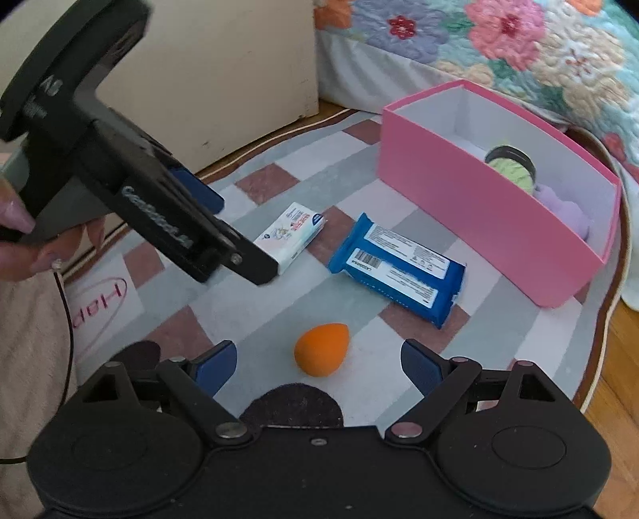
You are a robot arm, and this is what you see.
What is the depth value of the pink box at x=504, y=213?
24.4 cm.
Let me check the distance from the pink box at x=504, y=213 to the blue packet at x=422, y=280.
10.8 cm.
